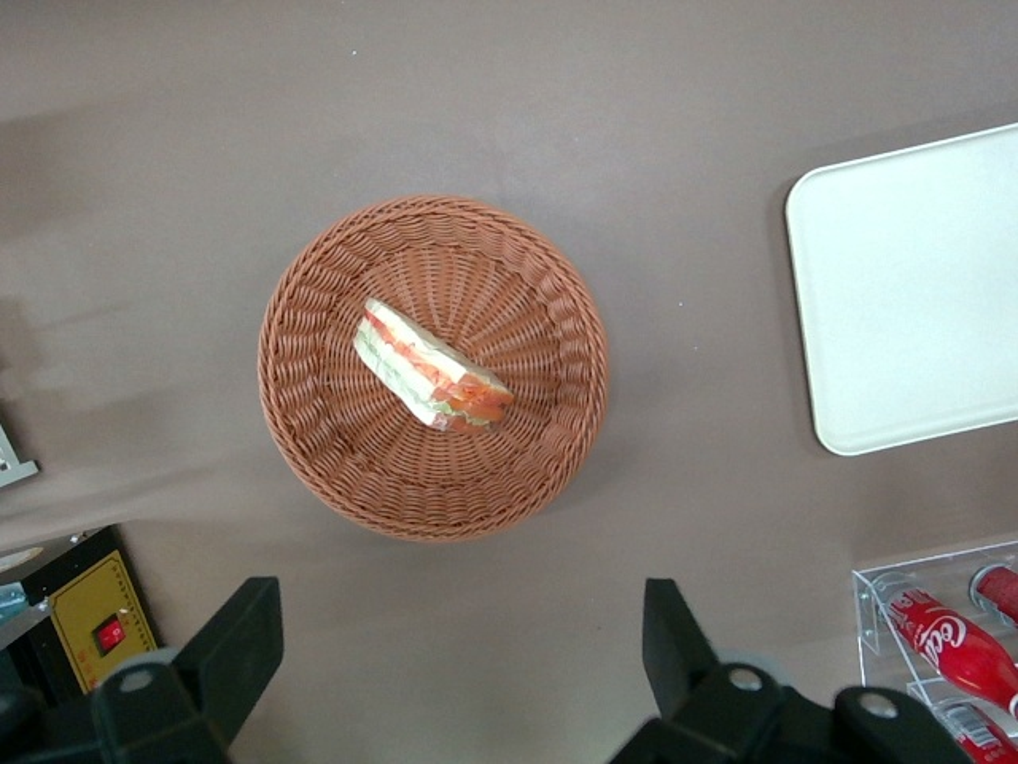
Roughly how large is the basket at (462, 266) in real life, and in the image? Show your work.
Physical size ≈ 29.0 cm
Edges: (258, 368), (606, 368)
Apparent size = 606 − 258 = 348 px
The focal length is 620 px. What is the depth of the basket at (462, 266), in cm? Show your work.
Depth = focal length × physical size / apparent size = 620 × 29.0 / 348 = 51.7 cm
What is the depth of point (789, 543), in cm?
60.6
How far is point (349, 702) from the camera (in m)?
0.631
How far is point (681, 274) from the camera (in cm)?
55.7
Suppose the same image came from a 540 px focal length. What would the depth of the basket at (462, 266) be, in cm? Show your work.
Depth = focal length × physical size / apparent size = 540 × 29.0 / 348 = 45.0 cm
